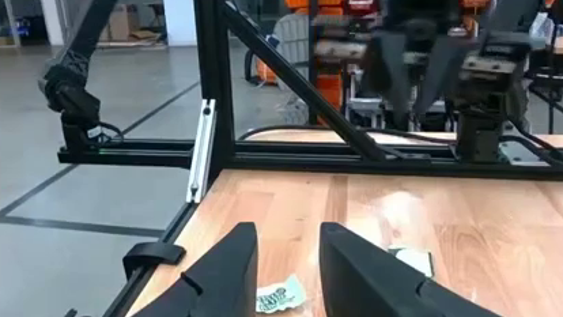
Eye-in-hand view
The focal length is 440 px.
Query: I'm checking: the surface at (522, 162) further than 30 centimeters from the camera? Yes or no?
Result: Yes
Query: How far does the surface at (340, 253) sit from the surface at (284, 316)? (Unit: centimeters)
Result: 30.3
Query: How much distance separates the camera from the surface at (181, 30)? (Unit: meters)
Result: 5.070
